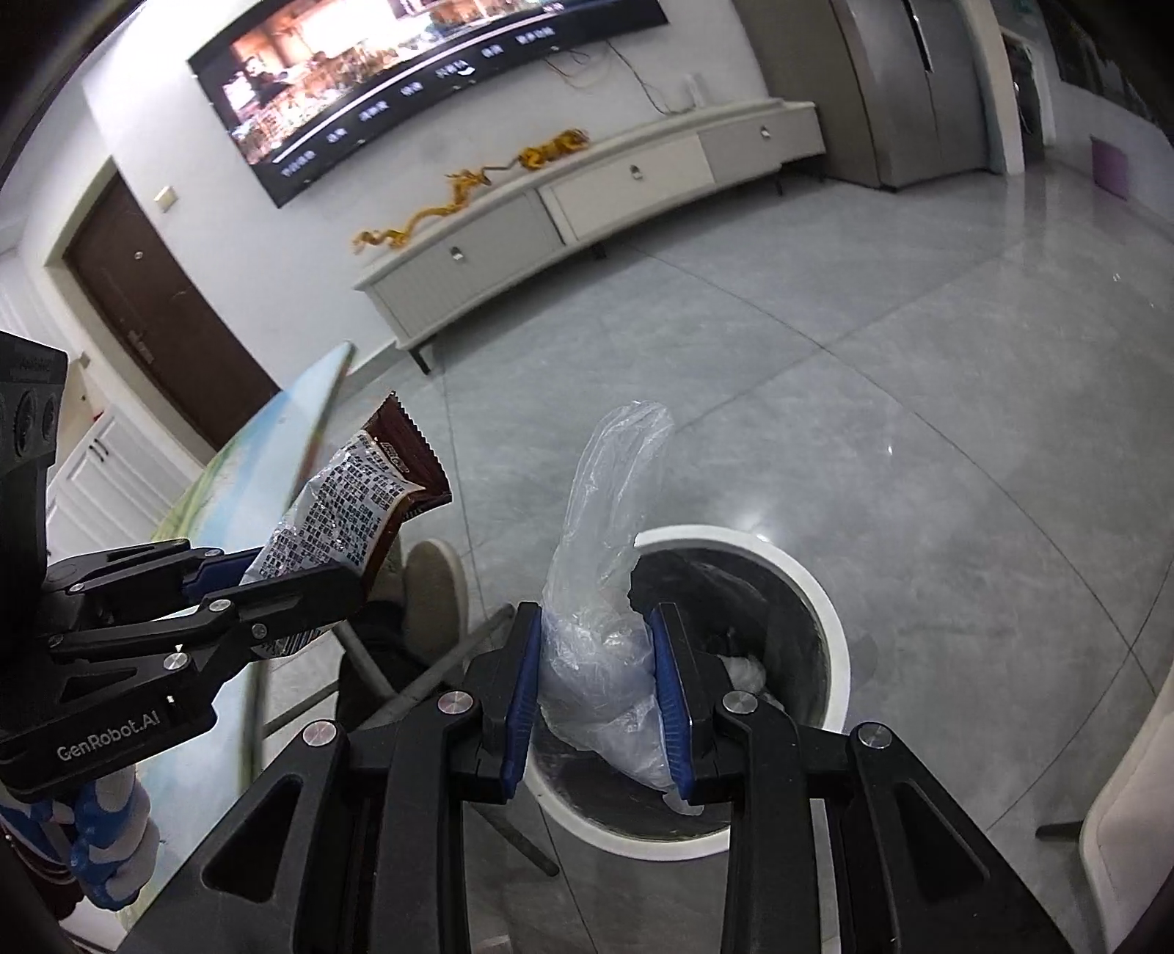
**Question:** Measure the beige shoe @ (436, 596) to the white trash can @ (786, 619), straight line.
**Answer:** 49.0 centimetres or so.

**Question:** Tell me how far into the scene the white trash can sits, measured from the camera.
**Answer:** Roughly 32.2 centimetres from the viewpoint.

